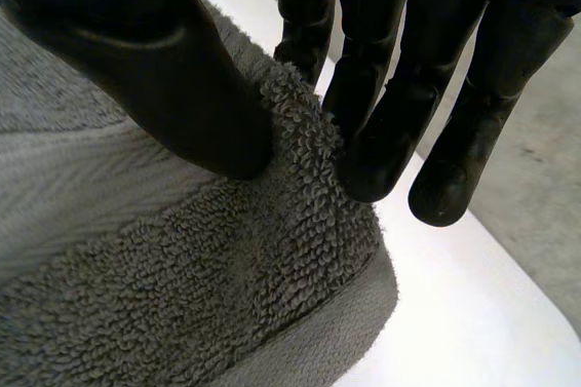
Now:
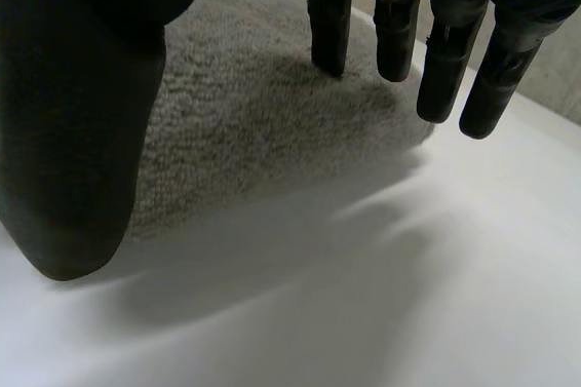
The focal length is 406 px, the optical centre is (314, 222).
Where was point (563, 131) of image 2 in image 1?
[260, 8]
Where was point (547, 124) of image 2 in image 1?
out of view
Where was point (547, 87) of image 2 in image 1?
out of view
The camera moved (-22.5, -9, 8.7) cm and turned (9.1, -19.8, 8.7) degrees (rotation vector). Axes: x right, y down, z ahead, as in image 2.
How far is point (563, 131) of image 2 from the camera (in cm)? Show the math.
Match in image 1: (260, 8)
Lens distortion: small
Without the rotation = (260, 8) rotated by (-9.1, 19.8, -8.7) degrees = (375, 84)
Shift in x = 375 − 563 = -188 px
Pixels from centre = 375 − 314 = 61 px
Depth = (focal length × move right − pixels from centre × move ahead) ÷ shift = (406 × (-22.5) − 61 × 8.7) ÷ (-188) = (-9135 − 530.7) ÷ (-188) = -9665.7 ÷ (-188) = 51.4 cm
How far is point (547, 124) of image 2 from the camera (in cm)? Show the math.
Match in image 1: out of view, so can't triangulate
Estimated depth ≈ 51.0 cm
